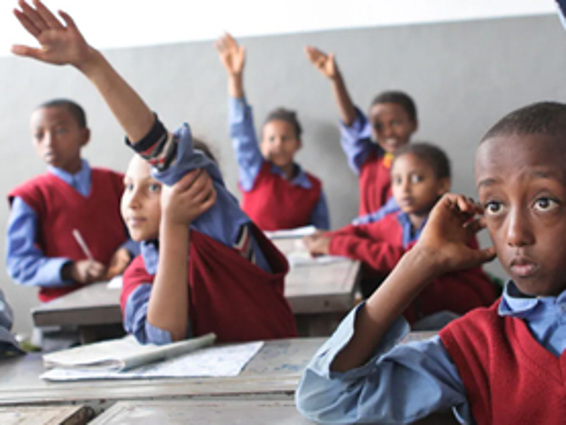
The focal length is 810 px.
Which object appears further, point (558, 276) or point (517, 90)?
point (517, 90)

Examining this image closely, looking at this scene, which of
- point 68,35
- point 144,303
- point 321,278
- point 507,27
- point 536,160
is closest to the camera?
point 536,160

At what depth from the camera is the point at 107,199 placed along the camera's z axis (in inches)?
136

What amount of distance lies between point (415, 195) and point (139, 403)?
1525 mm

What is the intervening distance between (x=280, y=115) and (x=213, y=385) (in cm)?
287

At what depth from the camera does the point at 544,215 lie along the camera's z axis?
1032 mm

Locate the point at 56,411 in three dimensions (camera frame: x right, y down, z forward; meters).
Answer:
(-0.34, 0.29, 1.25)

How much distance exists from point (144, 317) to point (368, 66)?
2861 mm

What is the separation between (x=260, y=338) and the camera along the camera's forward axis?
70.9 inches

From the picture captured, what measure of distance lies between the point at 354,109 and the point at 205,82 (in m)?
0.87

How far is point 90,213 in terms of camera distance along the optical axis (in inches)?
135

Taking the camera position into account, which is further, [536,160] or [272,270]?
[272,270]

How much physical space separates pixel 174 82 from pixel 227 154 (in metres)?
0.50

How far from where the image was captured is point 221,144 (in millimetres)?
4414

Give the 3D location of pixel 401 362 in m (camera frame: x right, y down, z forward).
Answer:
(0.17, 0.21, 1.14)

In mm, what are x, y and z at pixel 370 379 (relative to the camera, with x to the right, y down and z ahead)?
(123, 230, 1127)

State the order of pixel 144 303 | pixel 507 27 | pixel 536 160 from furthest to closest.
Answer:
pixel 507 27 > pixel 144 303 > pixel 536 160

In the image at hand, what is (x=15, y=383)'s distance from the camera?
1459 millimetres

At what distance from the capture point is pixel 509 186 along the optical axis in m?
1.04

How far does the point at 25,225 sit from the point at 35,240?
0.08 metres

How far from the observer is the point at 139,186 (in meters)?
1.83

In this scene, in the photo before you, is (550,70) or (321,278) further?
(550,70)

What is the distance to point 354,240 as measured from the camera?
9.22 feet
